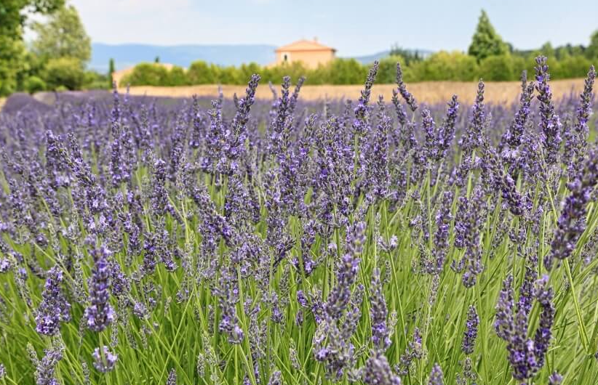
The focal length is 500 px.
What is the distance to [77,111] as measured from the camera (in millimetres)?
7074

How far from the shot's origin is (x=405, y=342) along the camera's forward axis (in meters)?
1.92

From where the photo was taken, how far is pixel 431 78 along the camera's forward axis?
23.1 meters

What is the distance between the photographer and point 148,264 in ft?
7.11

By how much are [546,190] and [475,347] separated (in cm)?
61

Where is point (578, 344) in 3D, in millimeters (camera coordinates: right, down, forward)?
(1164, 634, 2051)

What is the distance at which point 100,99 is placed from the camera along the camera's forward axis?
1193 cm

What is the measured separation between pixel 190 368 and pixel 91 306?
2.99 ft

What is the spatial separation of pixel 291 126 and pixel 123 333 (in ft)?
3.87

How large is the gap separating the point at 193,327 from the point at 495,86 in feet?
69.0

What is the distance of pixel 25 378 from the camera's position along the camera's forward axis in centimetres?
246

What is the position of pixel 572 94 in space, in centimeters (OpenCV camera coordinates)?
(525, -188, 940)

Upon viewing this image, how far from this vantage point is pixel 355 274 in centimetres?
112

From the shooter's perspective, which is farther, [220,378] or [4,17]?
[4,17]

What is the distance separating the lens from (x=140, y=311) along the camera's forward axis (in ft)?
6.02

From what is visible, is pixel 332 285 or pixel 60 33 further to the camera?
pixel 60 33

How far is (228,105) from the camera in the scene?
40.7 ft

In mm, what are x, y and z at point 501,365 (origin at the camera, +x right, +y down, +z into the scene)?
(807, 690, 1979)

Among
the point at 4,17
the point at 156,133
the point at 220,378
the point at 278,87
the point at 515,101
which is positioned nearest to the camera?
the point at 220,378

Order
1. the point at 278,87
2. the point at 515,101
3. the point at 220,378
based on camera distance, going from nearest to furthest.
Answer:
the point at 220,378
the point at 515,101
the point at 278,87

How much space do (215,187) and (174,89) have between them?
3098cm

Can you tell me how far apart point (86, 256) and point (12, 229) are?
0.69 m

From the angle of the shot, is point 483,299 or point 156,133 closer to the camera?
point 483,299
